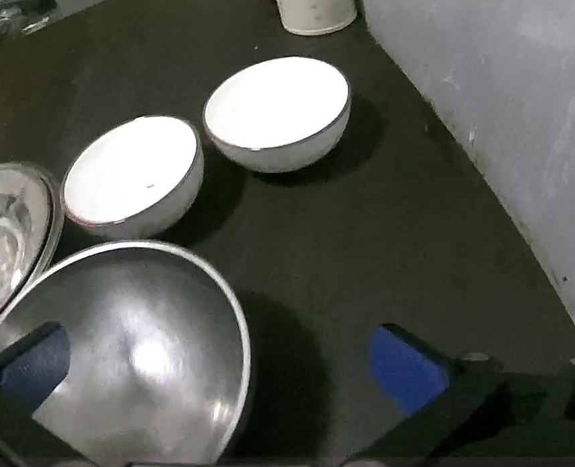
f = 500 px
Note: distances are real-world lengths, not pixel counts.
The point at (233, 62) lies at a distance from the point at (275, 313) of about 24cm.
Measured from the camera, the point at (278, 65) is 31cm away.
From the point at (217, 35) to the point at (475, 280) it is 32cm.
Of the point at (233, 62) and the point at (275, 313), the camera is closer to the point at (275, 313).
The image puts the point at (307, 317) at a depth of 23cm.
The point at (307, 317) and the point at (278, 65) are 16cm apart.
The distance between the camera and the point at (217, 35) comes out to 43cm.
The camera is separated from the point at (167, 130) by 29cm.
